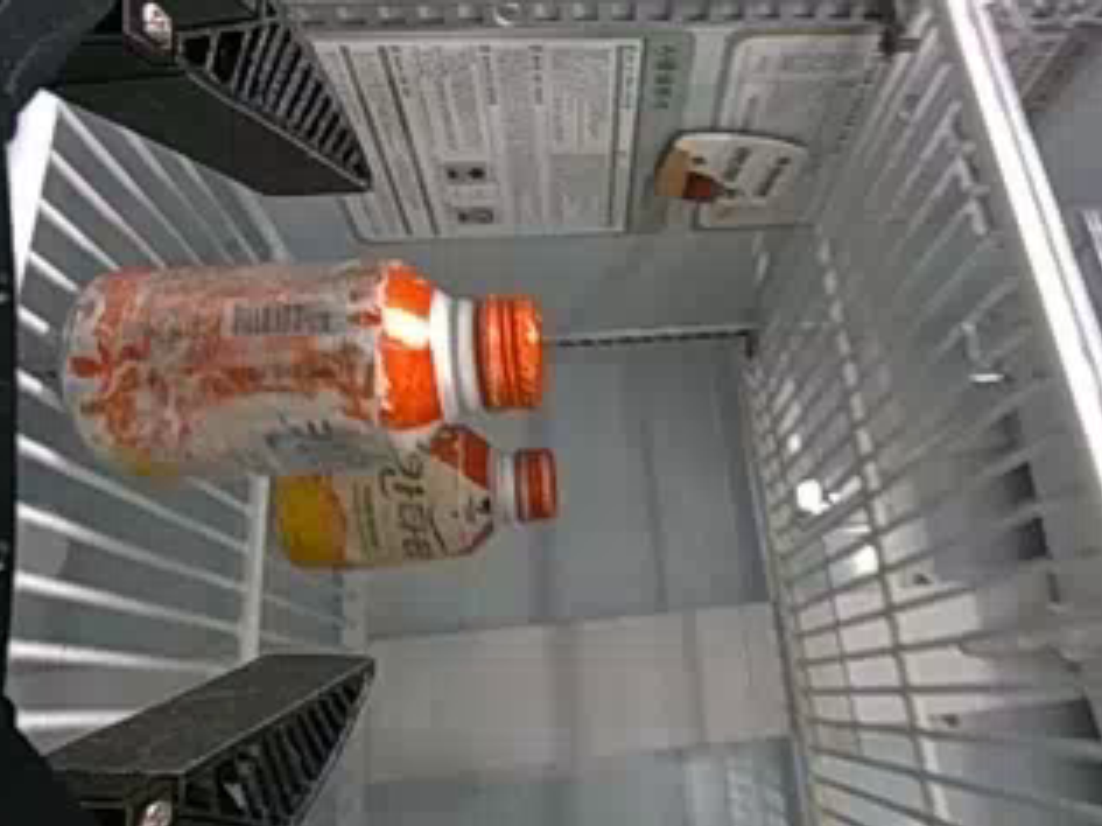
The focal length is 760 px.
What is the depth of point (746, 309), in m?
0.519
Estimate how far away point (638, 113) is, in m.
0.335
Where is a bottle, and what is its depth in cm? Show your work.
Location: (267, 369)
Edges: (298, 269), (304, 472)
Span in the image = sqrt((304 - 298)^2 + (472 - 269)^2) = 203 px
Actual span: about 6.0 cm
Depth = focal length * actual span / span in the image = 760 * 6.0 / 203 = 22.5 cm
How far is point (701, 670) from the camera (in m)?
0.486
